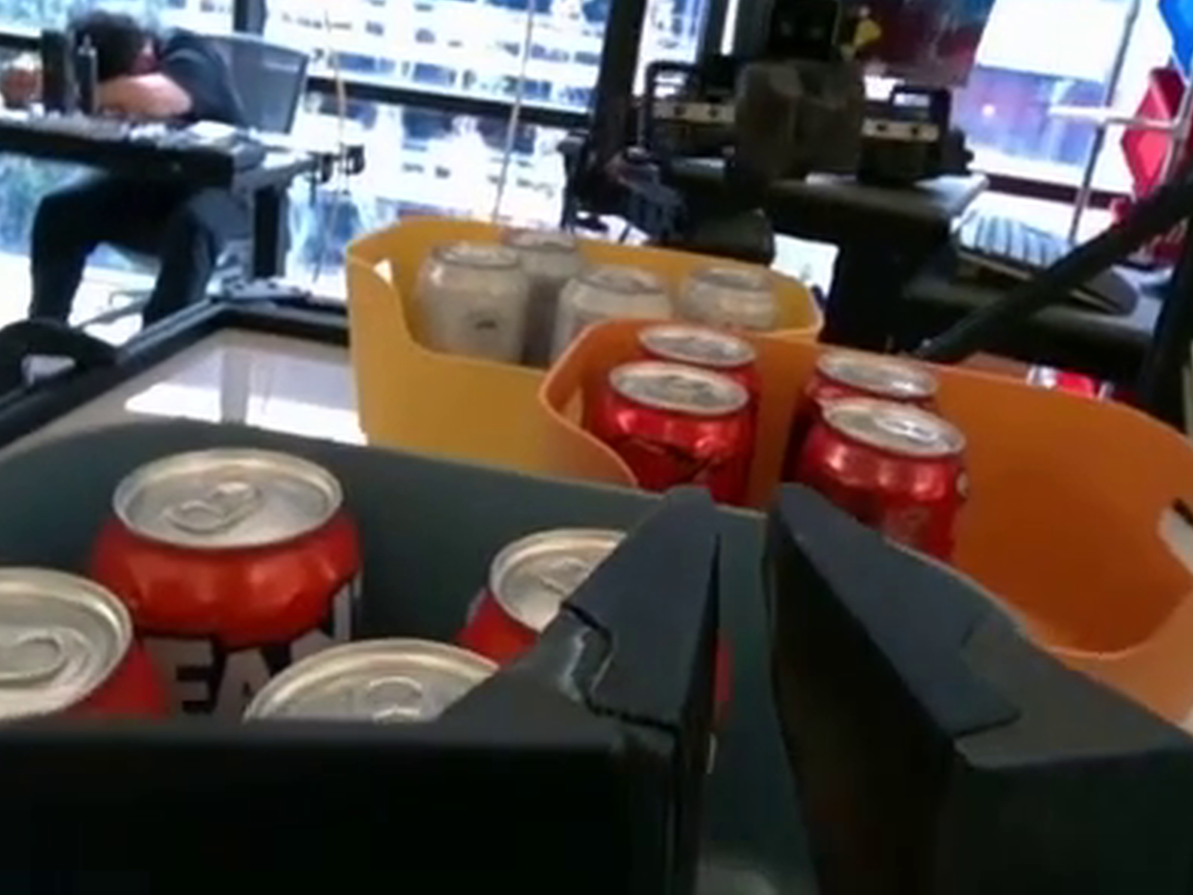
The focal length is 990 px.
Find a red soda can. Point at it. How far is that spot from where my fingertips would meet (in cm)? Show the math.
Where the fingertips would meet: at (713, 530), depth ~ 11.0 cm
Red soda can: at (878, 465), depth ~ 35.9 cm
Ahead = object depth - fingertip depth = 35.9 - 11.0 = 24.9 cm
Right of the fingertips ~ 8.4 cm
Down from the fingertips ~ 2.0 cm
Straight-line distance = sqrt(ahead**2 + right**2 + down**2) = sqrt(24.9**2 + 8.4**2 + 2.0**2) = 26.4 cm
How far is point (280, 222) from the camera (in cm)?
243.4
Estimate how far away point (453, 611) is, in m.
0.309
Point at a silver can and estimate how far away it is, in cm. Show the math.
Location: (475, 289)
Edges: (418, 290), (526, 308)
Size in pixels = sqrt((526 - 418)**2 + (308 - 290)**2) = 109 px
True size ~ 6.2 cm
Distance = focal length * true size / size in pixels = 990 * 6.2 / 109 = 56.3 cm
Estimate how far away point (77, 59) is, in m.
2.317
